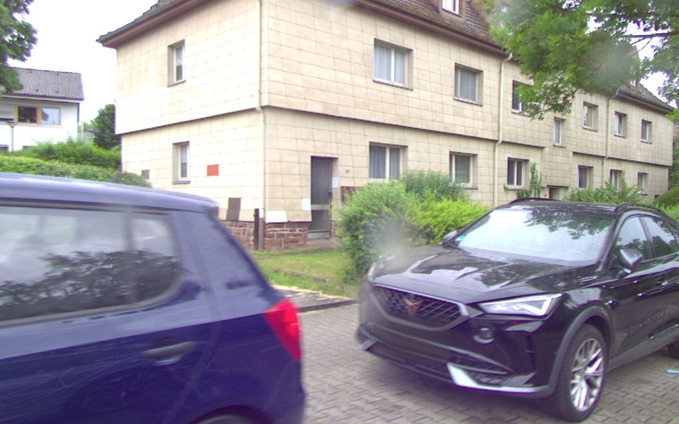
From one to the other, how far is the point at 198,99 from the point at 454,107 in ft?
25.5

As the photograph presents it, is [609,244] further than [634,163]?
No

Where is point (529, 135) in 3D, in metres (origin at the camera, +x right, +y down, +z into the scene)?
(6.94, -2.69, 20.93)

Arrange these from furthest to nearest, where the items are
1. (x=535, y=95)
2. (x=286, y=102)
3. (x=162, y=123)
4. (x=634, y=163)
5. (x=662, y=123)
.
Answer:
(x=662, y=123), (x=634, y=163), (x=162, y=123), (x=286, y=102), (x=535, y=95)

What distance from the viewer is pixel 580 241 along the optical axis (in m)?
6.66

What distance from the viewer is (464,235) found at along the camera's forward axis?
17.9 feet

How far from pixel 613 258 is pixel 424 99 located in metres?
12.4

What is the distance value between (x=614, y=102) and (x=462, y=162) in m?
11.4

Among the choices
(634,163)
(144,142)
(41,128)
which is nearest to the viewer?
(144,142)

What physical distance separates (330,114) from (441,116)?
4.41 meters

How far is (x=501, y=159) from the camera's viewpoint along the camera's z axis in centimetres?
1979

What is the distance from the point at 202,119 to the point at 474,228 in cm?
1056

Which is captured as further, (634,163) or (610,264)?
(634,163)

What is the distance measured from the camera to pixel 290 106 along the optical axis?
509 inches

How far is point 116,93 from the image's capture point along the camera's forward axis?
1821 cm

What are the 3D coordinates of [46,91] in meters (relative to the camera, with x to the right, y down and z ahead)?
(-20.08, -7.96, 37.91)

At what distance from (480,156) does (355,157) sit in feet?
19.6

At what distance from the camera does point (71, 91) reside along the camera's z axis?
127ft

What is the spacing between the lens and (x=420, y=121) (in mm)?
16388

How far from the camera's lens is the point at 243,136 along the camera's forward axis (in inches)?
527

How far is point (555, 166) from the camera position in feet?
73.6

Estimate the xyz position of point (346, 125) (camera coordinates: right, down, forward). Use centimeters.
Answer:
(16, -212, 1444)

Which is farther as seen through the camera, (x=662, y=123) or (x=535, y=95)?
(x=662, y=123)
